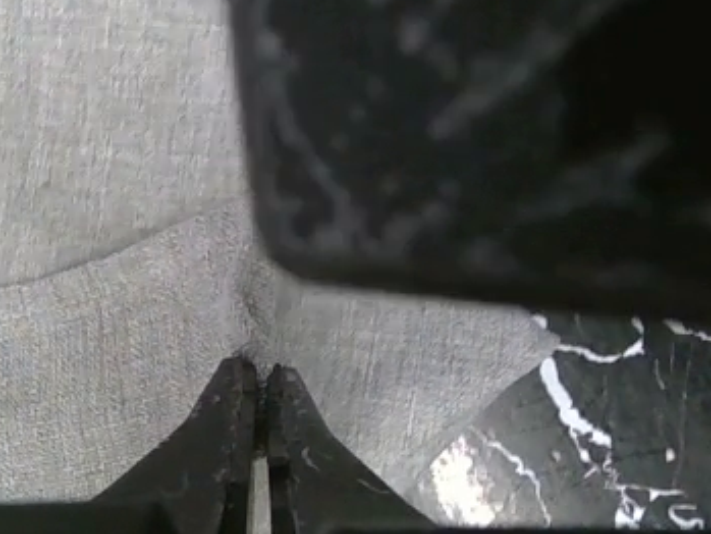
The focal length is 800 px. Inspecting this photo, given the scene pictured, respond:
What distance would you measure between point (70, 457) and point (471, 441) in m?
0.097

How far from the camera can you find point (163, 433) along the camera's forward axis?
185 mm

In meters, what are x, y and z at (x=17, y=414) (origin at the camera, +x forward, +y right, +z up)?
(0.187, -0.083, -0.036)

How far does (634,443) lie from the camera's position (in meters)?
0.196

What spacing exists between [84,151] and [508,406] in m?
0.122

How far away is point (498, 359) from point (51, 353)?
10.7 cm

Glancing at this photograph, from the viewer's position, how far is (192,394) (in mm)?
185

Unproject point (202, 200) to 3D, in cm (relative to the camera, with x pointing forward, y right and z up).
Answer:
(19.5, -3.8, 1.6)

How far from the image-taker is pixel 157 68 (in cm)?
19.3

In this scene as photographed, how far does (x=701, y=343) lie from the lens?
0.651 ft

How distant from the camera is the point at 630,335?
19.8 cm

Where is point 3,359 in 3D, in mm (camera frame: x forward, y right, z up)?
(188, -87, -23)

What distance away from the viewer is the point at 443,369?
0.188 m

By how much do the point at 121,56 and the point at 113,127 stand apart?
0.059ft

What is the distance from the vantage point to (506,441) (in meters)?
0.194

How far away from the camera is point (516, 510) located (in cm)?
19.3

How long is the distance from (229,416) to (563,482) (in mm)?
108

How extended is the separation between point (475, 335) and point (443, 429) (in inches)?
0.91
